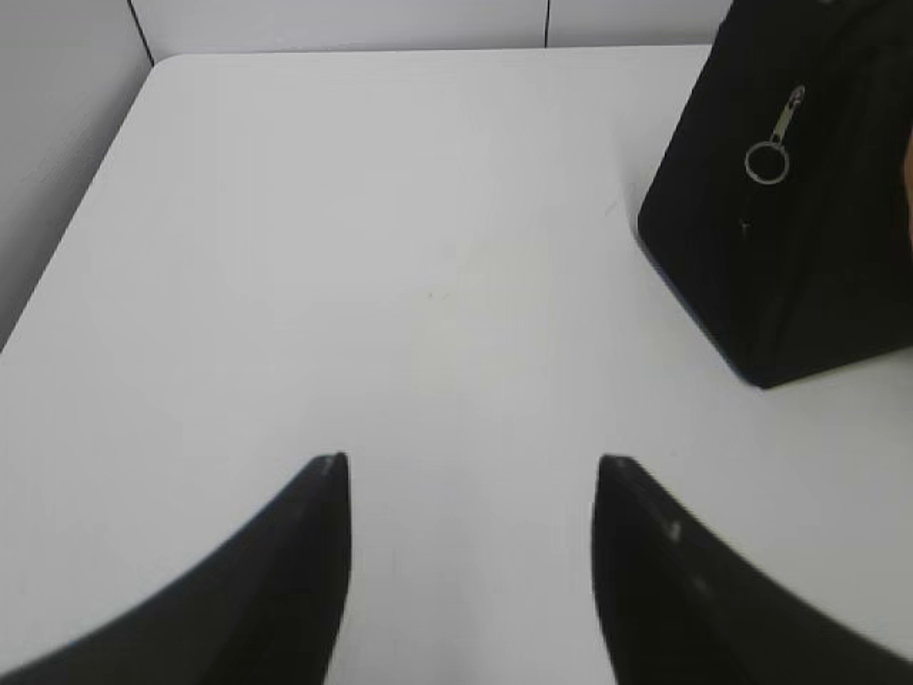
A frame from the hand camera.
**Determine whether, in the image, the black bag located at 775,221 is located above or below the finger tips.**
Above.

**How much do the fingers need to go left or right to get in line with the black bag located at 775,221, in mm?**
152 millimeters to the right.

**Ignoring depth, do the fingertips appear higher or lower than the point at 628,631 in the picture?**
Higher.

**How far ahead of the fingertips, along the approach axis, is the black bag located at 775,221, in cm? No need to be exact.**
Around 24 centimeters.

